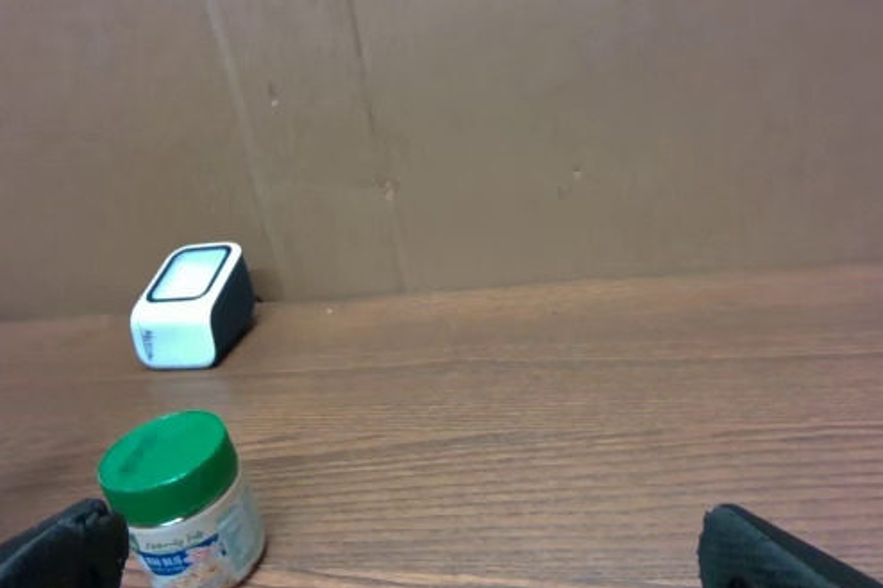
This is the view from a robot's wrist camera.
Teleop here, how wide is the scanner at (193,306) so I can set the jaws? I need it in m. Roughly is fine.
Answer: Something like 0.12 m.
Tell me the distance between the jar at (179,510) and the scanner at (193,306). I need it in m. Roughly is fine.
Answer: Roughly 0.31 m.
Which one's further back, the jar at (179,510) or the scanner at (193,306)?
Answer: the scanner
